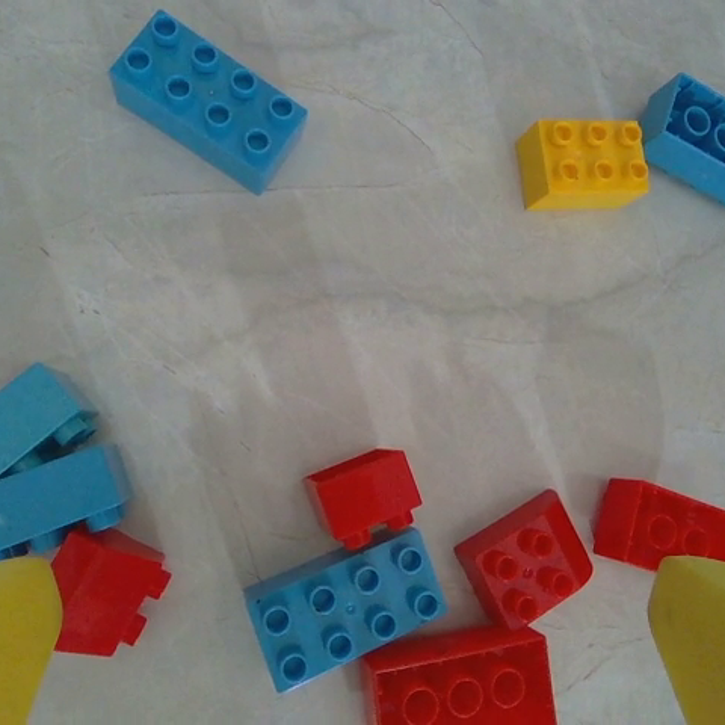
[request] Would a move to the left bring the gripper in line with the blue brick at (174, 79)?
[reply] Yes
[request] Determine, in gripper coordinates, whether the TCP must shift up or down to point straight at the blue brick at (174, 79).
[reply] up
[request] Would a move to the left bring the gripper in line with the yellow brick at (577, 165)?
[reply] No
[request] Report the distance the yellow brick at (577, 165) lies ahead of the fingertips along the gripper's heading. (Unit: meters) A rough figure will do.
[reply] 0.18
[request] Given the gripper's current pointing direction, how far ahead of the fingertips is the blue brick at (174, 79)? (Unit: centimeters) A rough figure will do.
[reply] 16
